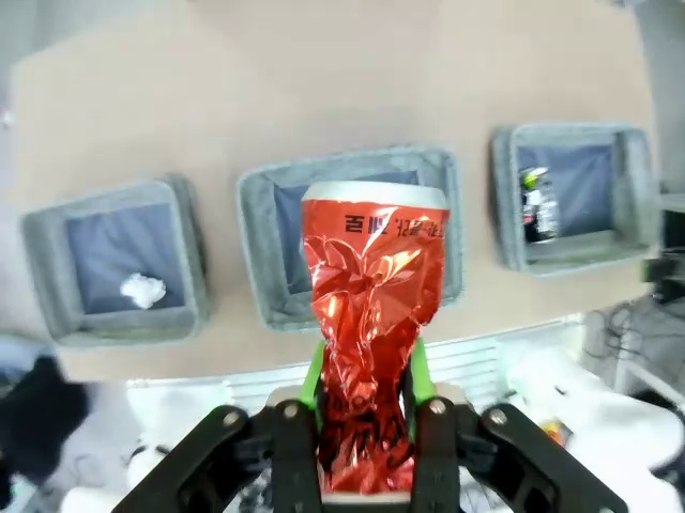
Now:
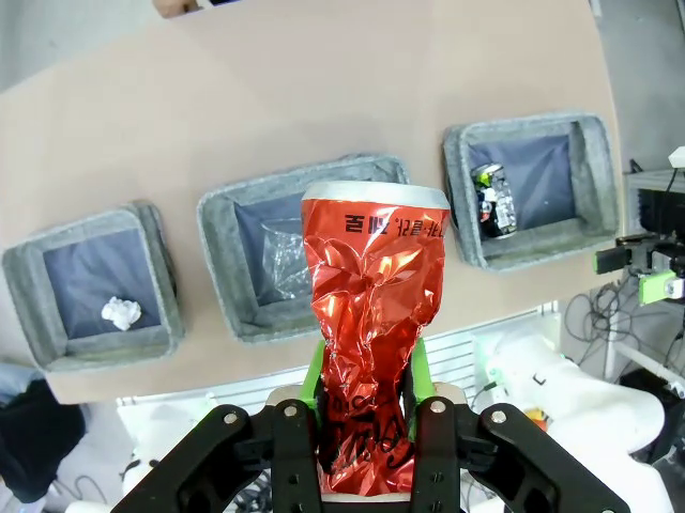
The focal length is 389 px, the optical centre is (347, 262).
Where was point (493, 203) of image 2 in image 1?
[536, 207]
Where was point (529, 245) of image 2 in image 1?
[566, 252]
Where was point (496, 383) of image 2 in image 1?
[516, 390]
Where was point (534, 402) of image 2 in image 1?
[554, 412]
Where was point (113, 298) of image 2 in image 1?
[137, 275]
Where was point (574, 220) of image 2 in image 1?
[609, 232]
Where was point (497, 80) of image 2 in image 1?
[546, 84]
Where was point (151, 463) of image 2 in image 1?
[157, 449]
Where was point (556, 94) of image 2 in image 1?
[600, 104]
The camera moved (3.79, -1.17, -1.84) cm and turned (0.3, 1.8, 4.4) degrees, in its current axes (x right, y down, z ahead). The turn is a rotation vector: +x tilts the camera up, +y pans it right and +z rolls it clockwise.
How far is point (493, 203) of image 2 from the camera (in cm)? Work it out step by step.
In image 1: (536, 207)
Lens distortion: too large to triangulate
Depth by eye ≈ 56.7 cm
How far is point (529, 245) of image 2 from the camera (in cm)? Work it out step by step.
In image 1: (566, 252)
Lens distortion: too large to triangulate
Depth by eye ≈ 61.2 cm
